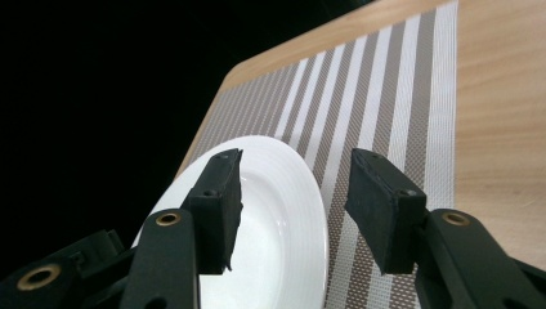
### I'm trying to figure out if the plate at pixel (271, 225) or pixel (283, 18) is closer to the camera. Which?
plate at pixel (271, 225)

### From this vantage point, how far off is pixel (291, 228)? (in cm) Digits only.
15.9

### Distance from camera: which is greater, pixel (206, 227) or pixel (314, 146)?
pixel (314, 146)

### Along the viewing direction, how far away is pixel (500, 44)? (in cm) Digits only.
16.7

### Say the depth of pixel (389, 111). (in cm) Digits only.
19.4

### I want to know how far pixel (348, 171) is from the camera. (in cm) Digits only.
19.2

